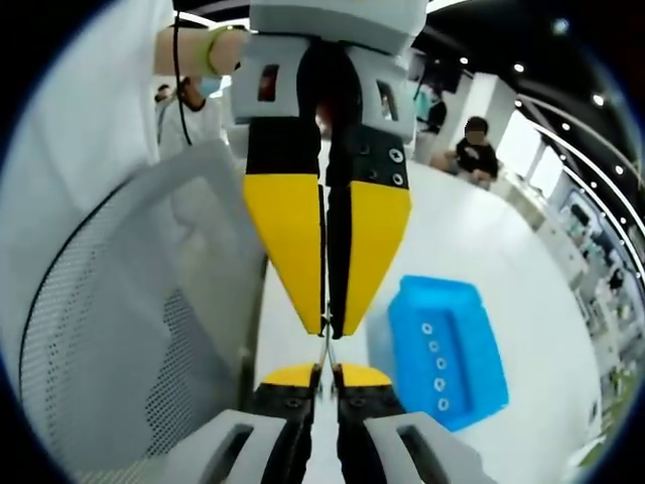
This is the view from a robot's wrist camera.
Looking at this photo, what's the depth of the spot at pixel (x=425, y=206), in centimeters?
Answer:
46.9
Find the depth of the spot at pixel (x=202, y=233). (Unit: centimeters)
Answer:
19.8
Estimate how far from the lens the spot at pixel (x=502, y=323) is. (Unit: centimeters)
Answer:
26.1
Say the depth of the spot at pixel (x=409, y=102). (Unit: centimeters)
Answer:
6.8
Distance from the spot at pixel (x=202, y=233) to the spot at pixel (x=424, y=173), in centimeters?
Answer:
72.0
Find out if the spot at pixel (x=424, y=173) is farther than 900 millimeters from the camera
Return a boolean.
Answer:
false
